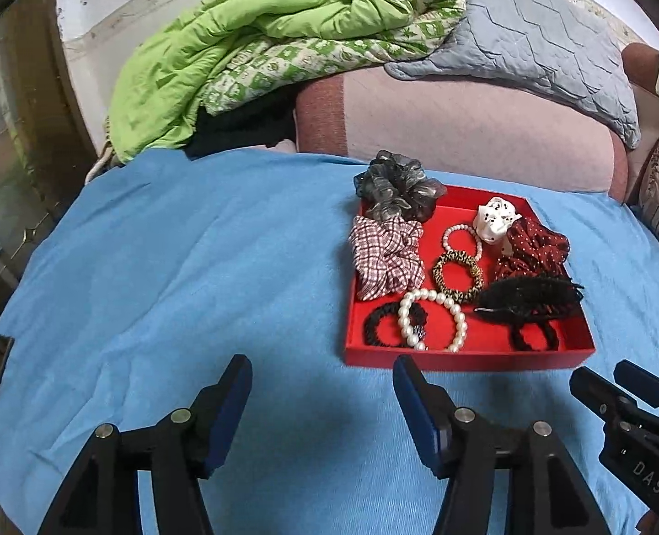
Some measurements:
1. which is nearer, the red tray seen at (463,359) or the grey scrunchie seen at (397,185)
red tray
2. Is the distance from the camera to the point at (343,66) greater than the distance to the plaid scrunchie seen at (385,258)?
Yep.
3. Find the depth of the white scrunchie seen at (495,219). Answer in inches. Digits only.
10.9
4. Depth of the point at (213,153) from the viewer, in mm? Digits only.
496
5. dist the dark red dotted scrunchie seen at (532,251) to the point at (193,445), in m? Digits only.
0.301
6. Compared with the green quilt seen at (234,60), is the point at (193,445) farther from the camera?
Nope.
